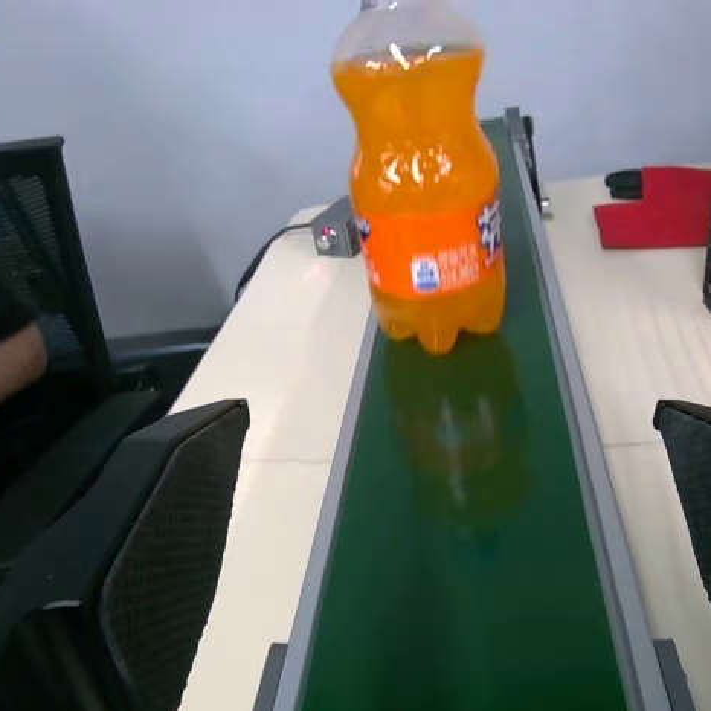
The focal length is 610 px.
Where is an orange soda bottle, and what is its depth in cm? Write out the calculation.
Location: (424, 199)
Opposite edges: (350, 184), (498, 165)
Size in pixels = √((498 − 350)² + (184 − 165)²) = 149 px
True size ≈ 6.4 cm
Distance from the camera = focal length × true size ÷ size in pixels = 610 × 6.4 ÷ 149 = 26.2 cm
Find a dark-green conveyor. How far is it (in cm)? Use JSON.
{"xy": [466, 580], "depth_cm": 17.2}
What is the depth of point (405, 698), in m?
0.147
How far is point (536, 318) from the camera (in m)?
0.290
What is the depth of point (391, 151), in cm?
24.5
